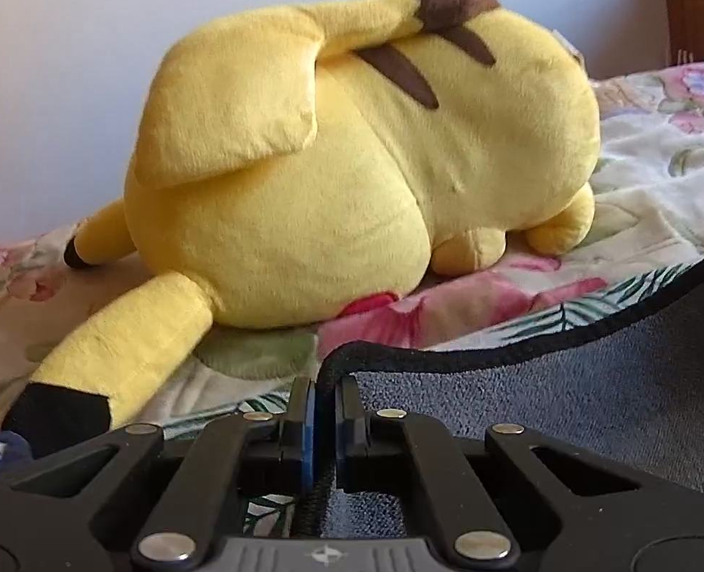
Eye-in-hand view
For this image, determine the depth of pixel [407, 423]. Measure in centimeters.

Roughly 10.2cm.

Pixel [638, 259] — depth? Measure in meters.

0.351m, roughly.

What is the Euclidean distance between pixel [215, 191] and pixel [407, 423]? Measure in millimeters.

About 229mm, straight-line.

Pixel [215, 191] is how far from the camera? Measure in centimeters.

Approximately 29.7cm.

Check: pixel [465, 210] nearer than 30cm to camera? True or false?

False.

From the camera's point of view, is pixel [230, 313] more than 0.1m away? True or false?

True.

